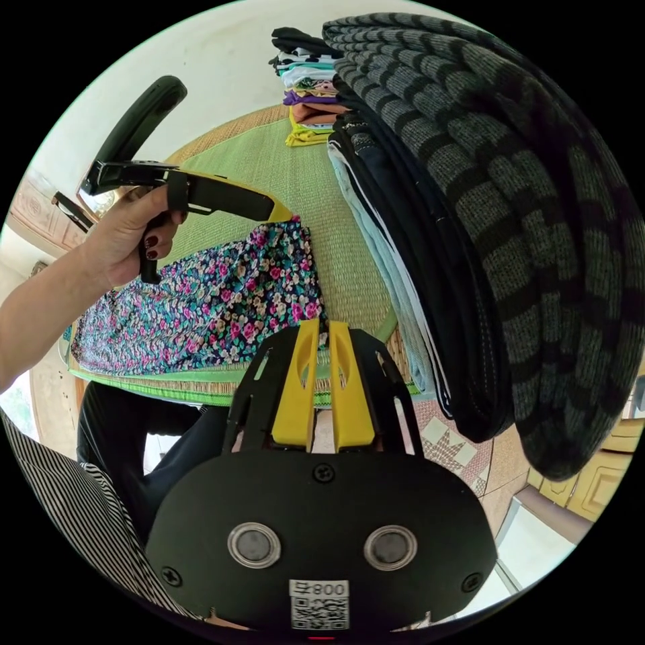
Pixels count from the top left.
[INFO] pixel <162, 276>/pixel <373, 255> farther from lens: pixel <162, 276>
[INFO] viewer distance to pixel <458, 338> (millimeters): 93
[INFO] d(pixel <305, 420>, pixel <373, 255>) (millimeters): 186
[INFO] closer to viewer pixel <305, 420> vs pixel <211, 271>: pixel <305, 420>
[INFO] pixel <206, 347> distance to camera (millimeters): 192
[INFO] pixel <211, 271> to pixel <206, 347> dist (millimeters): 102
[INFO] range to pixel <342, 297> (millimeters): 193
